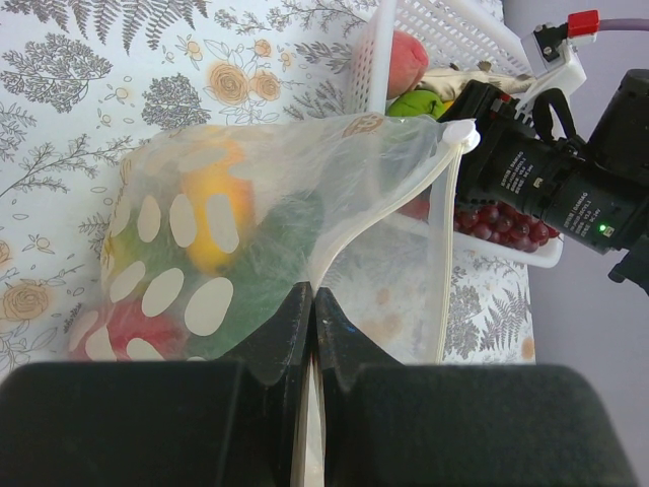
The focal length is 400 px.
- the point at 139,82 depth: 335 mm.
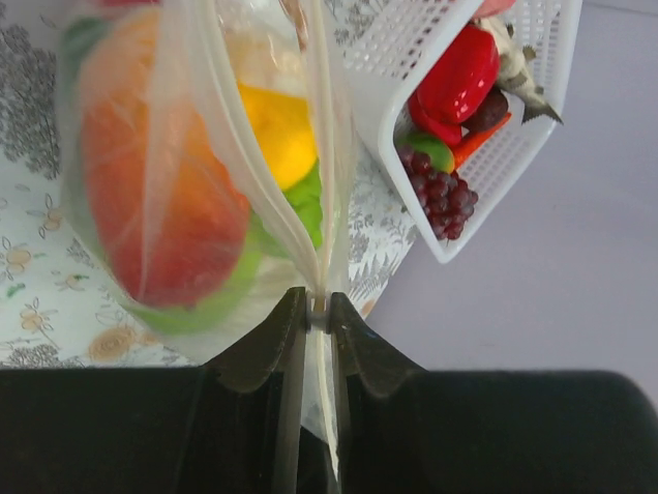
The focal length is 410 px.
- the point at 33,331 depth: 299 mm.
